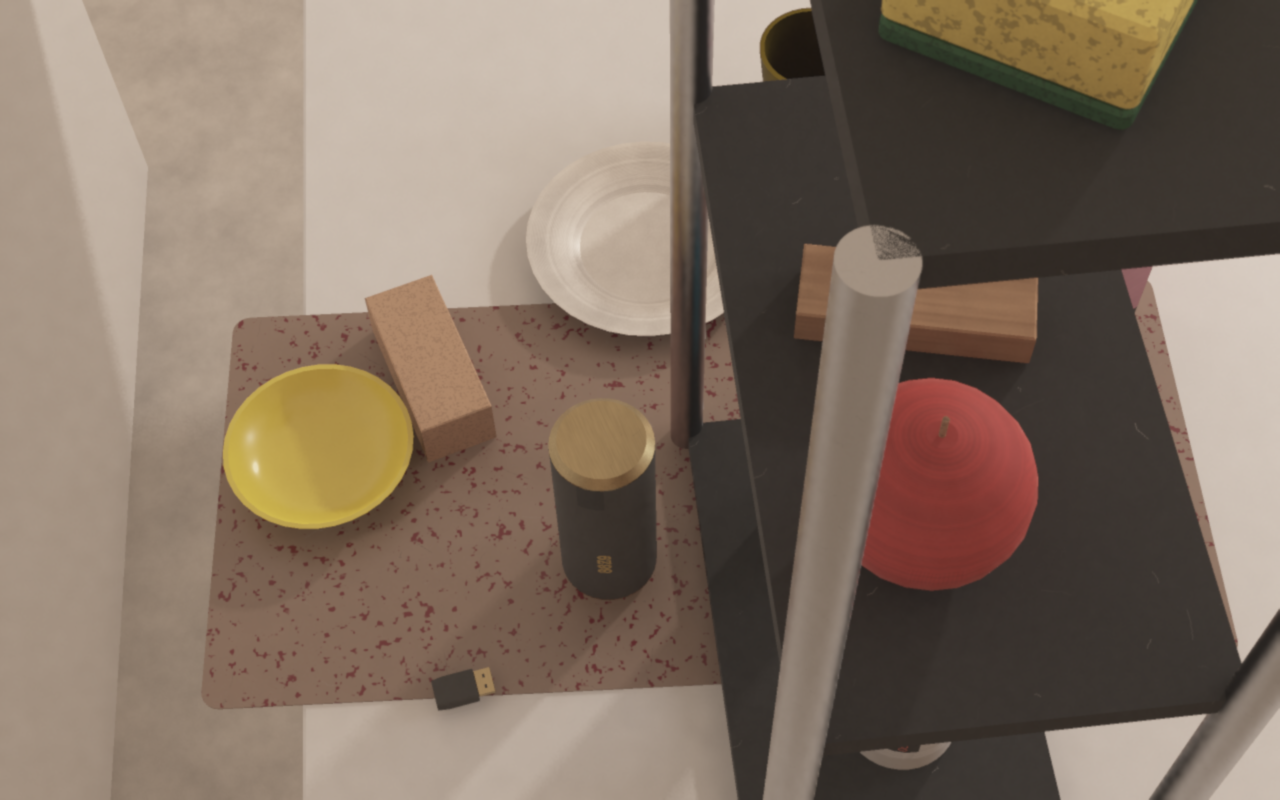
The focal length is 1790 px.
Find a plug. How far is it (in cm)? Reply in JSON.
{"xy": [462, 688], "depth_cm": 95.1}
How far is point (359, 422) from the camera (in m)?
1.042
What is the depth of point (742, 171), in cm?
75.9
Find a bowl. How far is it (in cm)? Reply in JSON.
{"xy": [318, 446], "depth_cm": 103.5}
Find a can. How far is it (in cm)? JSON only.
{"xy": [605, 497], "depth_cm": 88.0}
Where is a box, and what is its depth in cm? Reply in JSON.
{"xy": [431, 368], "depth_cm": 102.4}
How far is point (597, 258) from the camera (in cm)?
110.3
